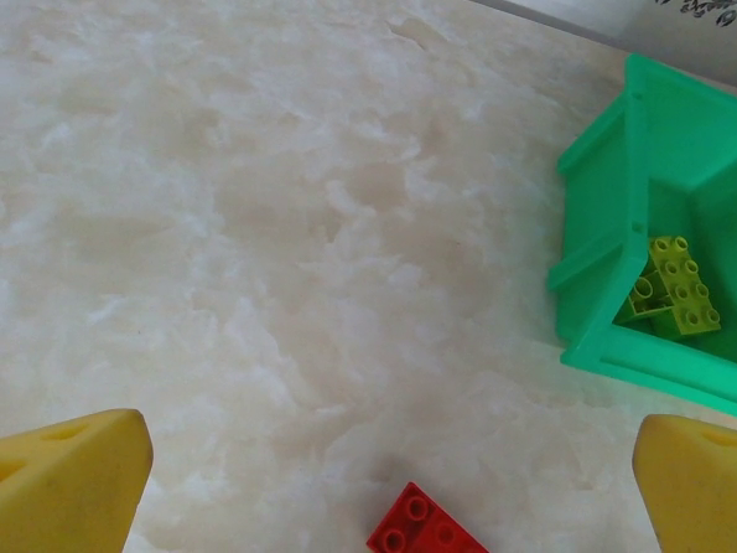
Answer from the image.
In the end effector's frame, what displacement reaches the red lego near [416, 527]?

1.1 cm to the right / 12.3 cm down / 6.8 cm forward

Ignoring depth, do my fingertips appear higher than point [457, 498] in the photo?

Yes

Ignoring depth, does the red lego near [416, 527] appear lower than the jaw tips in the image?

Yes

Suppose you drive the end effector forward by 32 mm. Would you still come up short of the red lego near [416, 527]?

Yes

